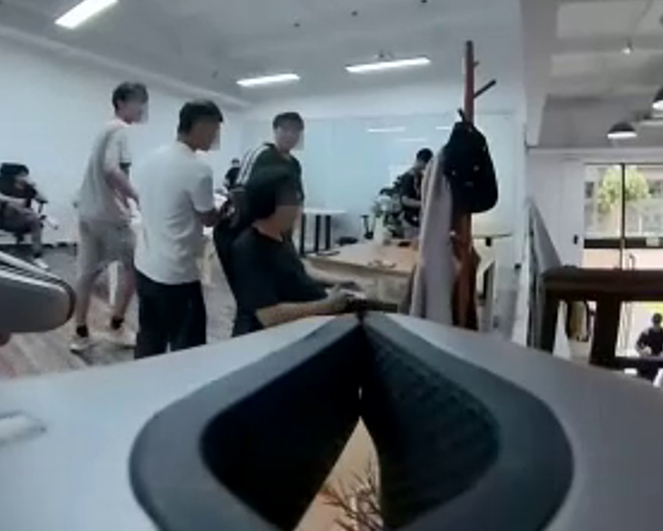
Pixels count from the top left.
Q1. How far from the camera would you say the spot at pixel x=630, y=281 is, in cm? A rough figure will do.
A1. about 71 centimeters

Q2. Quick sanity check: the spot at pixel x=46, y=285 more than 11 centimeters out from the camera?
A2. yes

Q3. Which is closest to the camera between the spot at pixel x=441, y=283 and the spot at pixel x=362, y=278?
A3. the spot at pixel x=441, y=283

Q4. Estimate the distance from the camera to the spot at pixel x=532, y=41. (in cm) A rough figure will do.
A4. about 163 centimeters

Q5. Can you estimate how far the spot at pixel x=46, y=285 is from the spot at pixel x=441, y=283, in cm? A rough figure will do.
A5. about 106 centimeters

